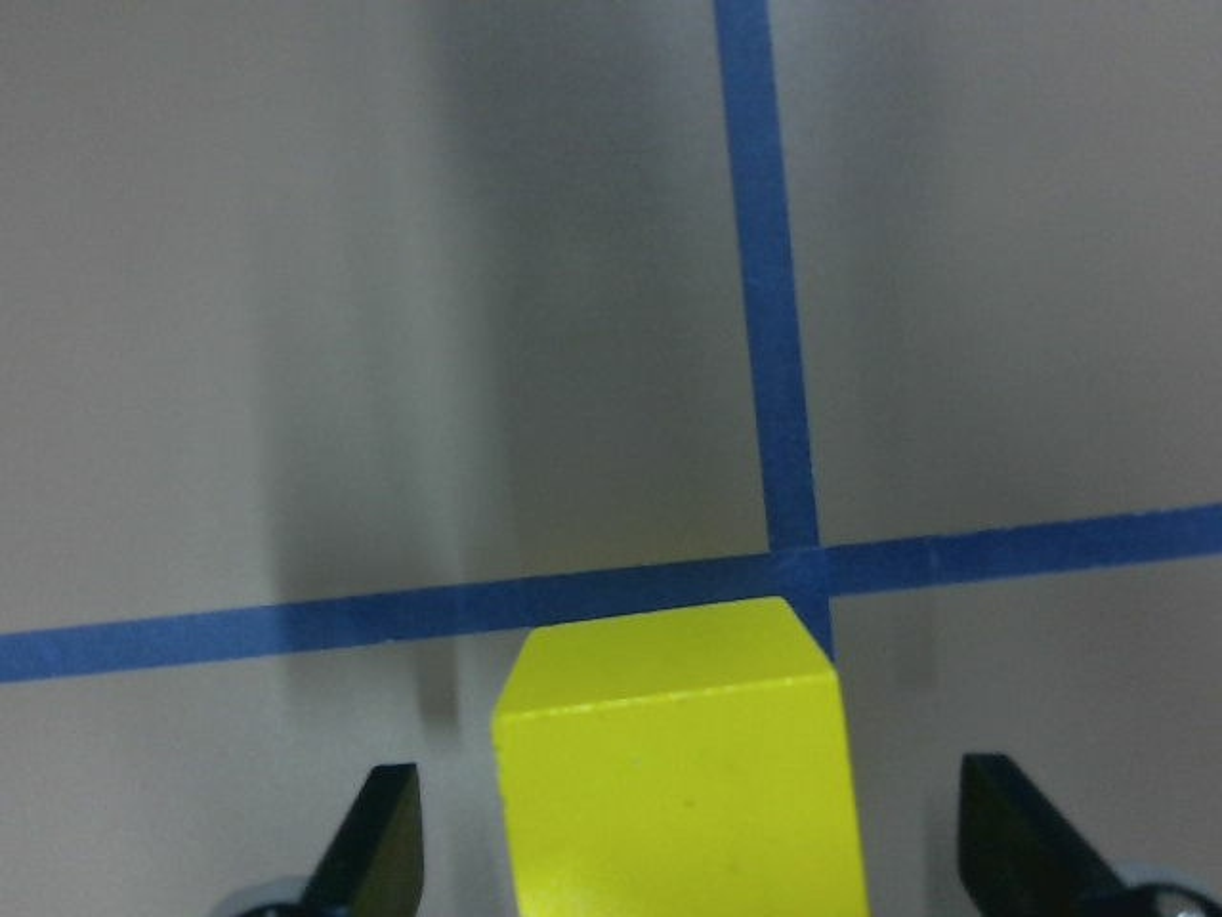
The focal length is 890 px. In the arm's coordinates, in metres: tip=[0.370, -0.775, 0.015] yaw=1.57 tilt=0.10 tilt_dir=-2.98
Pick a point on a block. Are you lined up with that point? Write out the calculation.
Block: at (671, 765)
Where the gripper would land: (684, 779)
Offset right in the picture ~ -0.003 m
Offset up in the picture ~ 0.016 m
Picture right, in the arm's axes = (cos(yaw), sin(yaw)) = (cos(1.57), sin(1.57)) = (0.001, 1.000)
Picture up, in the arm's axes = (-sin(yaw), cos(yaw)) = (-1.000, 0.001)
Move = offset right * picture right + offset up * picture up = -0.003 * (0.001, 1.000) + 0.016 * (-1.000, 0.001) = (-0.016, -0.003) m
New position = tip + move = (0.370, -0.775) + (-0.016, -0.003) = (0.354, -0.778) m
Length of the move = sqrt((-0.016)**2 + (-0.003)**2) = 0.016 m
Lined up (within 0.02 m)? 0.016 < 0.02, so yes
